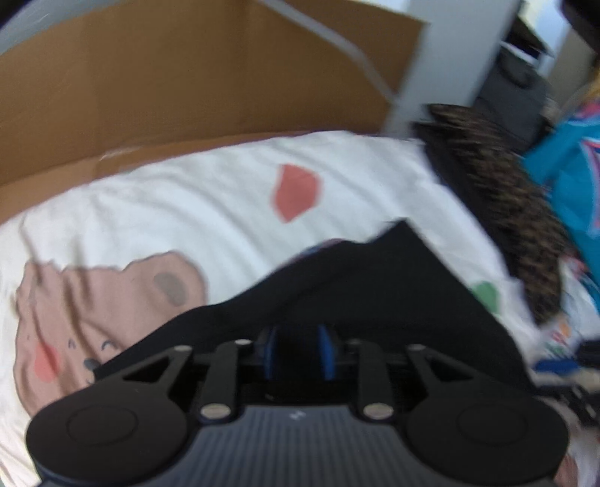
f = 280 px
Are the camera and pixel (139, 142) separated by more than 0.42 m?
No
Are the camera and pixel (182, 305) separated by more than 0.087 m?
Yes
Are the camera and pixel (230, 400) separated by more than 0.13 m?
No
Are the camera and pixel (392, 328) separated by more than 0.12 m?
Yes
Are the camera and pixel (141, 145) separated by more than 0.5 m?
No
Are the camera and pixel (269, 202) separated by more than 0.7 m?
No
